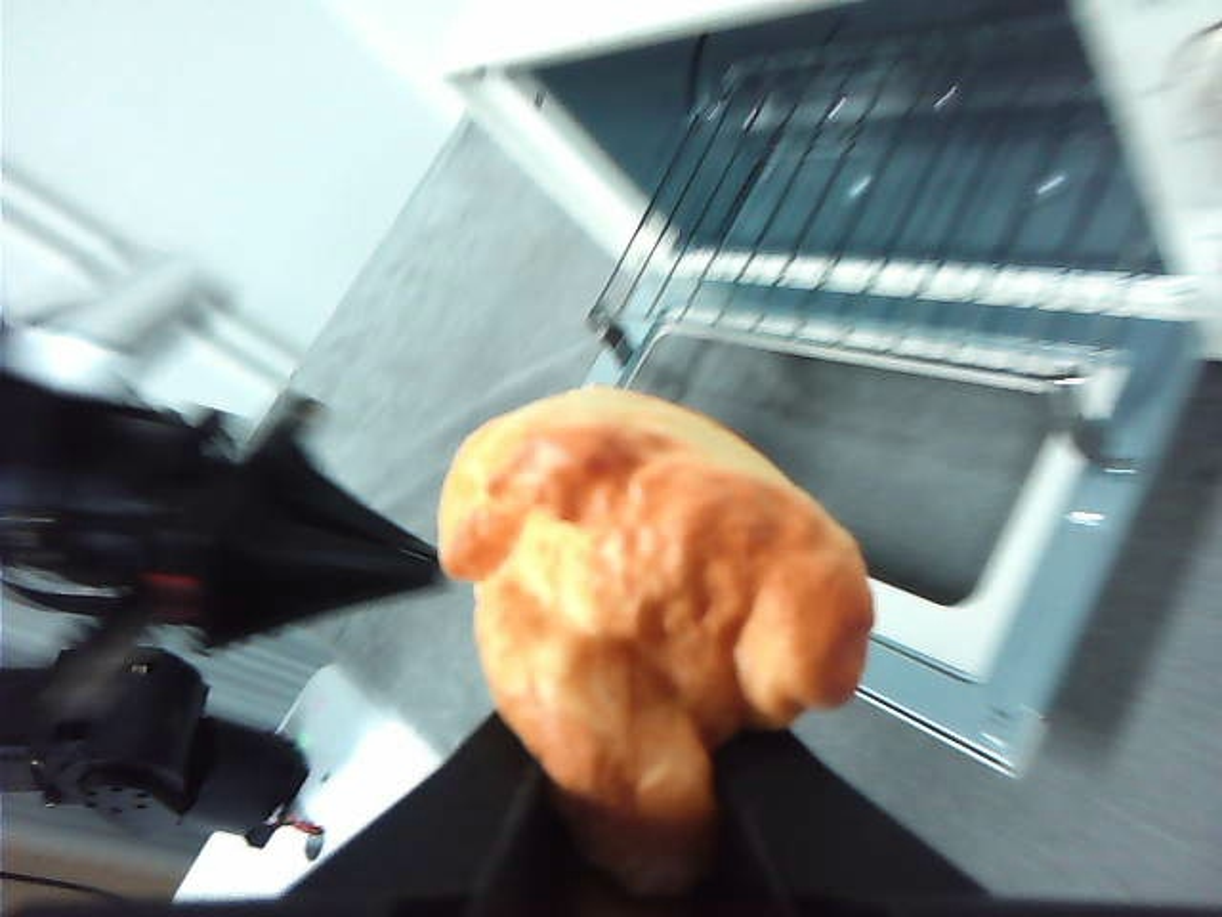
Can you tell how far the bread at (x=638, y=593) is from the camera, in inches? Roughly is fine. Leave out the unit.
3
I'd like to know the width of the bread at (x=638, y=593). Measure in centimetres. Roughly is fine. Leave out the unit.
4
